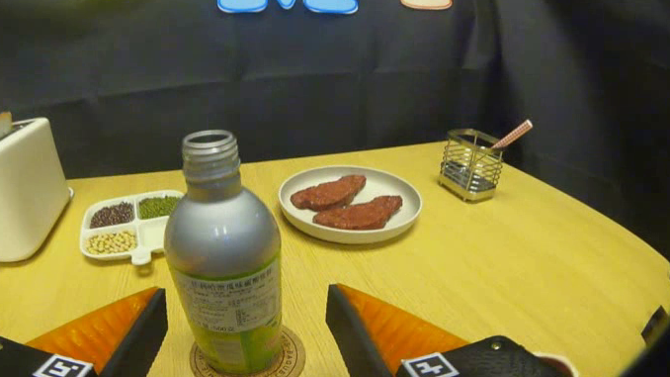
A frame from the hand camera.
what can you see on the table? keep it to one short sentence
there's a silver and green bottle on a round coaster, a divided dish of beans, a plate with two pieces of meat, a wire basket and part of a white appliance.

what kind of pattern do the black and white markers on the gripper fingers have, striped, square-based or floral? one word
square-based

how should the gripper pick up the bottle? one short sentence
close the fingers gently around its body and keep it upright, since the top looks open.

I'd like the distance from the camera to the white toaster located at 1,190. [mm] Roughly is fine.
204 millimeters

